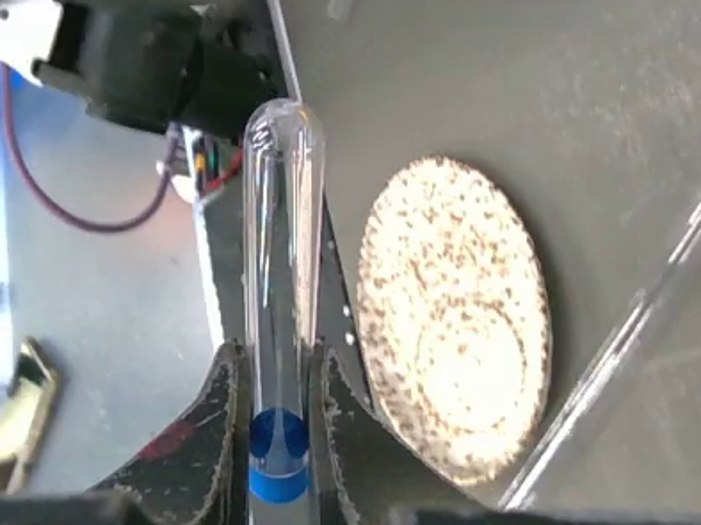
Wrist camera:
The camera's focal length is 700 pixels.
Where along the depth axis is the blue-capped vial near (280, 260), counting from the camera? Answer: About 11 cm
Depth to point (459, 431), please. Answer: About 36 cm
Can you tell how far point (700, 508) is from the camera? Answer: About 29 cm
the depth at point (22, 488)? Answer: About 68 cm
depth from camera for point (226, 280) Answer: About 50 cm
